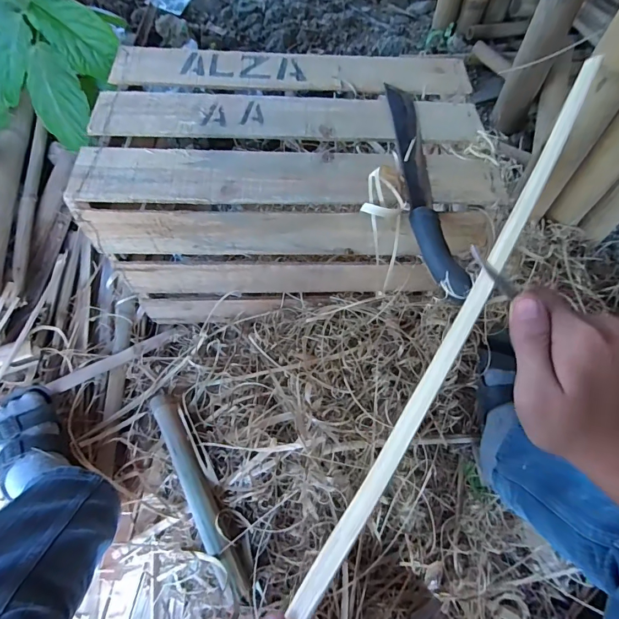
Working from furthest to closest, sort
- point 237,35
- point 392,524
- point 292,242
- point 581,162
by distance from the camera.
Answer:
point 237,35 > point 581,162 > point 392,524 > point 292,242

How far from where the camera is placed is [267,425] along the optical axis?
655 millimetres

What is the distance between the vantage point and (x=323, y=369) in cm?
67.7

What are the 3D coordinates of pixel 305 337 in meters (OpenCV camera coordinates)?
(-0.006, 0.051, 0.694)

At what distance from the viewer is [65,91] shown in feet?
2.742

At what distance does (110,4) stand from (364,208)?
143.7 cm

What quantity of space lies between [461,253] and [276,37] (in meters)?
1.137

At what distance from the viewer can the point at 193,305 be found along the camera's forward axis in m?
0.757

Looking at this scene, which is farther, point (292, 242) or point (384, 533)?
point (384, 533)

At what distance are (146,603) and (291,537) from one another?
251 millimetres

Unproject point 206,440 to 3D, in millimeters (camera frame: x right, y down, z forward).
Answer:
(-187, 239, 697)

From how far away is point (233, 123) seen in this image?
0.567 meters

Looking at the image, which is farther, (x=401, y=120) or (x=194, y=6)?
(x=194, y=6)

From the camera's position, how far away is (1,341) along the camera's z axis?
0.732m

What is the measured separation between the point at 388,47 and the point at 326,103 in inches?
35.22

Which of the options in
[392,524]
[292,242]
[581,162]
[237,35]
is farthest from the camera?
[237,35]

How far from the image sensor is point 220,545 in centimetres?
59.1

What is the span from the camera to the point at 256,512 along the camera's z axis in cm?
63.9

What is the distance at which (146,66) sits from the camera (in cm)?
62.3

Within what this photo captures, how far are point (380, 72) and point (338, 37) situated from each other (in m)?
0.858

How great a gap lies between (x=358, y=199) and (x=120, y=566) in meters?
0.677

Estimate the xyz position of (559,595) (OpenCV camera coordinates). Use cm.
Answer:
(39.6, 45.2, 60.7)

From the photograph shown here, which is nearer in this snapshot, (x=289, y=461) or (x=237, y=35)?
(x=289, y=461)
